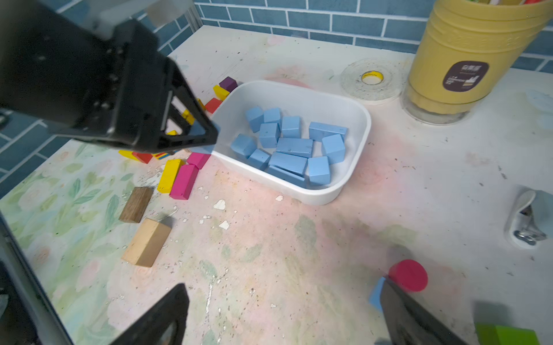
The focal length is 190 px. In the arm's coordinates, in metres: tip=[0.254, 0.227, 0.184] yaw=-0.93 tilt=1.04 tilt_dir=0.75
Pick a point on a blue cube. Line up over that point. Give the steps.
Blue cube: pixel (333, 143)
Where the gripper would land: (305, 303)
Error right in the picture ~ 0.058 m
Error up in the picture ~ 0.200 m
Picture right, in the arm's axes = (cos(yaw), sin(yaw)) = (cos(-0.93), sin(-0.93)) = (0.598, -0.802)
Picture up, in the arm's axes = (-sin(yaw), cos(yaw)) = (0.802, 0.598)
Move = error right * picture right + error up * picture up = 0.058 * (0.598, -0.802) + 0.200 * (0.802, 0.598) = (0.195, 0.073) m
Target = tip + move = (0.254, 0.227) + (0.195, 0.073) = (0.449, 0.300) m
Length of the move = sqrt(0.195**2 + 0.073**2) = 0.208 m
Lined up to begin with (within 0.02 m)? 0.208 >= 0.02, so no
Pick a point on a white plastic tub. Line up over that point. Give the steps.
White plastic tub: pixel (319, 107)
Where the gripper would land: (305, 303)
Error right in the picture ~ 0.044 m
Error up in the picture ~ 0.269 m
Picture right, in the arm's axes = (cos(yaw), sin(yaw)) = (cos(-0.93), sin(-0.93)) = (0.598, -0.802)
Picture up, in the arm's axes = (-sin(yaw), cos(yaw)) = (0.802, 0.598)
Move = error right * picture right + error up * picture up = 0.044 * (0.598, -0.802) + 0.269 * (0.802, 0.598) = (0.242, 0.126) m
Target = tip + move = (0.254, 0.227) + (0.242, 0.126) = (0.496, 0.353) m
Length of the move = sqrt(0.242**2 + 0.126**2) = 0.273 m
Lined up to begin with (within 0.02 m)? 0.273 >= 0.02, so no
